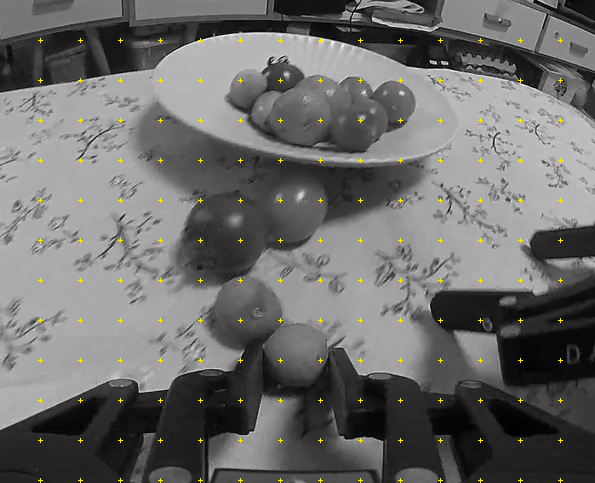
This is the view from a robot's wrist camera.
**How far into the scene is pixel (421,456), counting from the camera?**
6.5 centimeters.

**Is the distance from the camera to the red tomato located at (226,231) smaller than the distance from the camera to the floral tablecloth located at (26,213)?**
Yep.

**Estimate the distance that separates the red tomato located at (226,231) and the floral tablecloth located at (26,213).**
13.0 centimeters.

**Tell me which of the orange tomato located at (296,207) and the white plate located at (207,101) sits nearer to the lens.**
The orange tomato.

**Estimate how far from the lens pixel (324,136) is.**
24.2 centimeters.

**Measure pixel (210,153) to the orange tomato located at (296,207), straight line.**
9.1 centimeters.

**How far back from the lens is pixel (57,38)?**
91.7 centimeters.

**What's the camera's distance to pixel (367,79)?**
32.6 centimeters.

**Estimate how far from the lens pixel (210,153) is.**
26.2 centimeters.

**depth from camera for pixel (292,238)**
20.5 centimeters.

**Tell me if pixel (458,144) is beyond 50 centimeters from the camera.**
Nope.

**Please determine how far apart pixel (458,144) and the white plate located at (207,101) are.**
19.6 centimeters.

